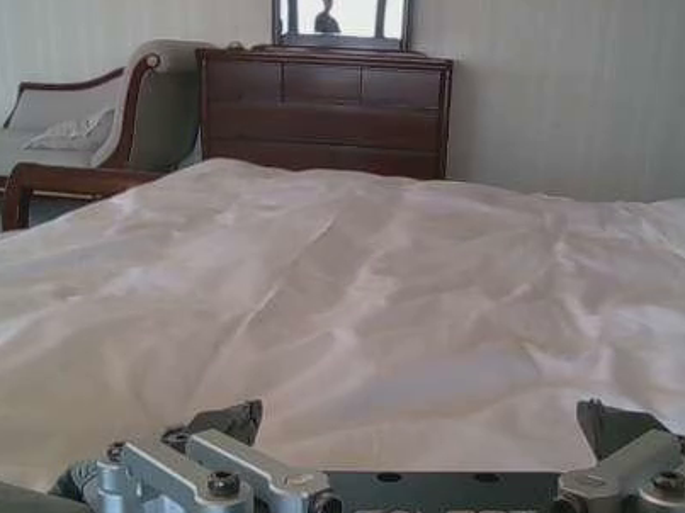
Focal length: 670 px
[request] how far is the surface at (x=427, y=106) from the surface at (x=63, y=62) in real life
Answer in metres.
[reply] 2.07 m.
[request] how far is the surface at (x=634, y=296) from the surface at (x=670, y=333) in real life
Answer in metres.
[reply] 0.17 m.
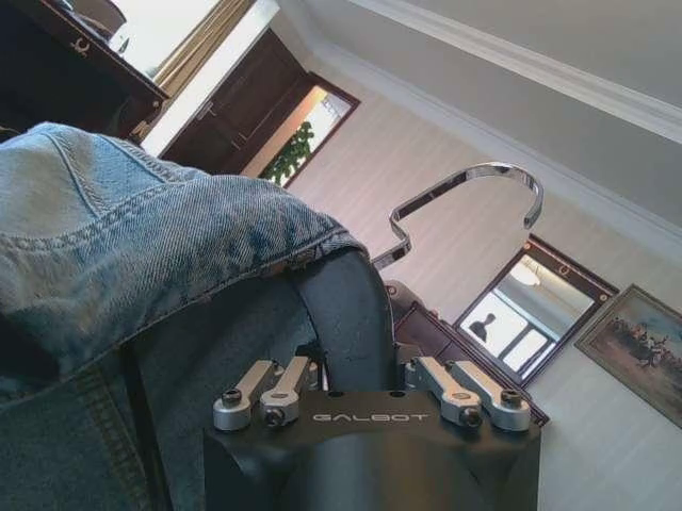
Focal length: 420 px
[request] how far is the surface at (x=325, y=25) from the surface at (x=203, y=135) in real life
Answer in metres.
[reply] 1.83 m.
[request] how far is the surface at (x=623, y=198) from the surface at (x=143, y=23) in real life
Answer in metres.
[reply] 4.78 m.
